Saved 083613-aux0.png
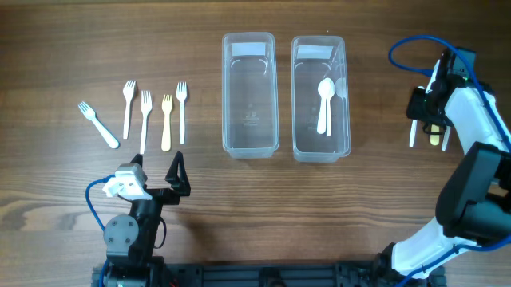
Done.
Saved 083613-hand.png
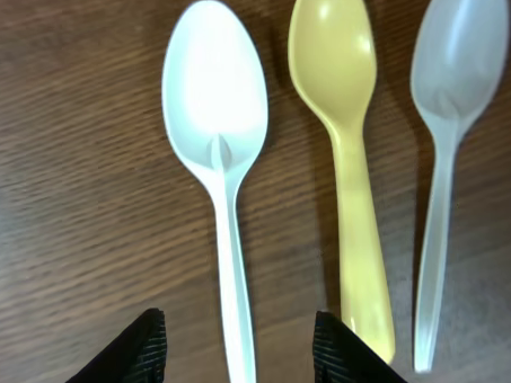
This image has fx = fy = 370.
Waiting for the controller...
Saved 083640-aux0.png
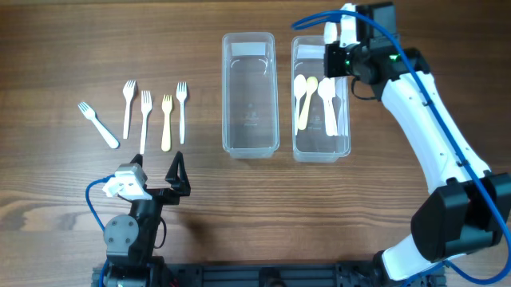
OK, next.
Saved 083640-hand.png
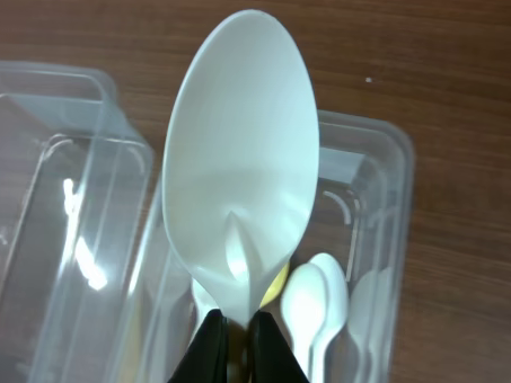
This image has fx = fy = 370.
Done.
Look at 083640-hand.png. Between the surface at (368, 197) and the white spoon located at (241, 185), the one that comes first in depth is the white spoon located at (241, 185).
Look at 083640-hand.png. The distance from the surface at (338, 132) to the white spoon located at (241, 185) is 105mm.
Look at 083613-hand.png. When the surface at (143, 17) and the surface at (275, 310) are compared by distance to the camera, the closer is the surface at (143, 17).
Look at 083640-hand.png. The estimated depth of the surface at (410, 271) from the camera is 274mm.
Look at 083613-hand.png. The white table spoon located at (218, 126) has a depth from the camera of 133mm.
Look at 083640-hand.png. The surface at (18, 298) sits 297mm from the camera.
